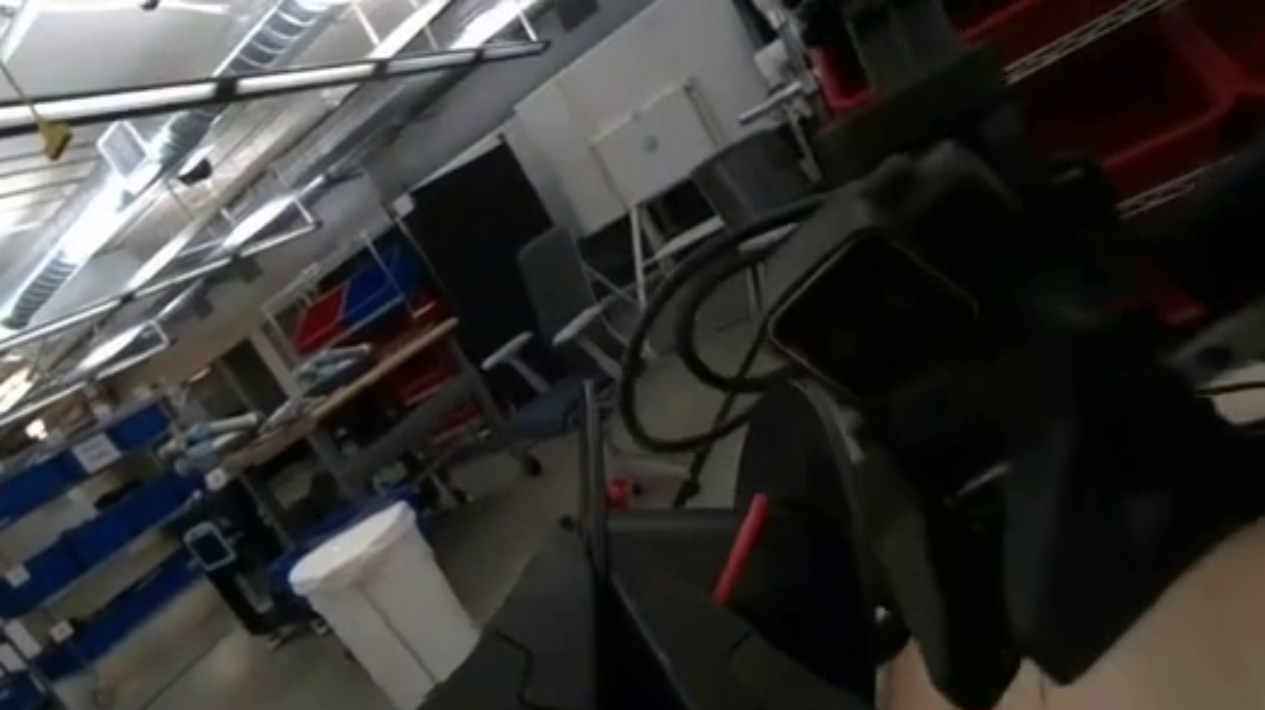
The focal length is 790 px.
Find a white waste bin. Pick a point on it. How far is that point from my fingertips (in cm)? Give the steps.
Where the fingertips would meet: pixel (613, 570), depth ≈ 11.0 cm
White waste bin: pixel (371, 582), depth ≈ 245.0 cm
Forward = object depth - fingertip depth = 245.0 - 11.0 = 234.0 cm
Right of the fingertips ≈ -53.6 cm
Down from the fingertips ≈ 44.8 cm
Straight-line distance = √(forward² + right² + down²) = √(234.0² + (-53.6)² + 44.8²) = 244.2 cm
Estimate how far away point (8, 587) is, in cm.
445.6
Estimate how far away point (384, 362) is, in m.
3.621
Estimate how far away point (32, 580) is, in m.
4.518
